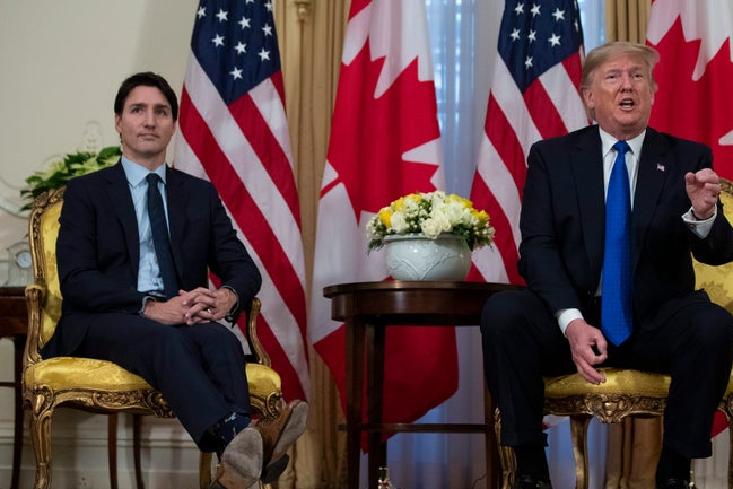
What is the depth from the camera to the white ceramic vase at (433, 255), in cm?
427.0
